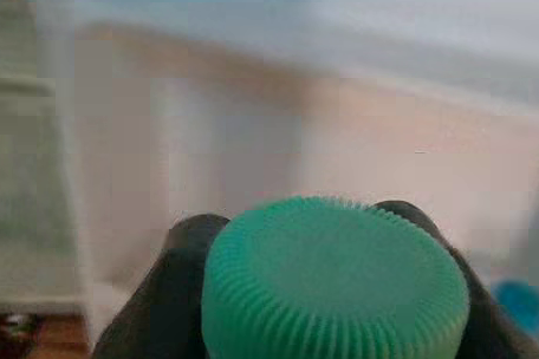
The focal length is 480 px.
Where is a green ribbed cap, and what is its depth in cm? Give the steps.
Position in the image: (336, 304)
Opposite edges: (203, 295), (453, 357)
Apparent span = sqrt((453 - 203)**2 + (357 - 295)**2) = 258 px
Physical span ~ 3.2 cm
Distance from the camera = focal length * physical span / apparent span = 480 * 3.2 / 258 = 6.0 cm
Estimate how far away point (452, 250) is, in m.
0.072
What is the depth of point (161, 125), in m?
0.320
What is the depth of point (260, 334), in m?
0.056
